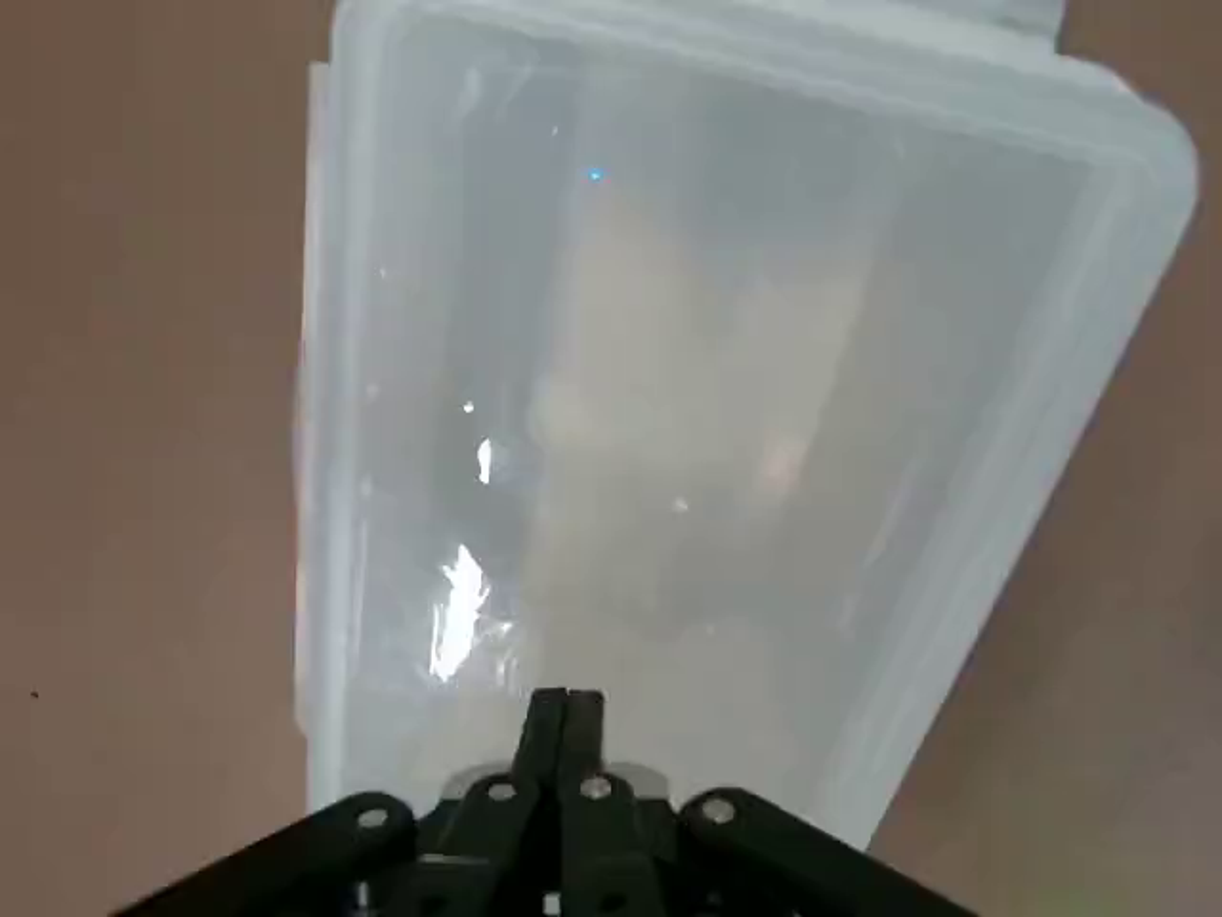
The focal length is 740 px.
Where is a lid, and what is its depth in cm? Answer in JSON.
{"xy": [669, 287], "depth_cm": 24.0}
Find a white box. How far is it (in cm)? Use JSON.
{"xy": [707, 440], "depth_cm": 26.1}
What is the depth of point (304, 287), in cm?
26.1
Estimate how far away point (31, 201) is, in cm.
25.3
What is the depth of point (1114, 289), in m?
0.250
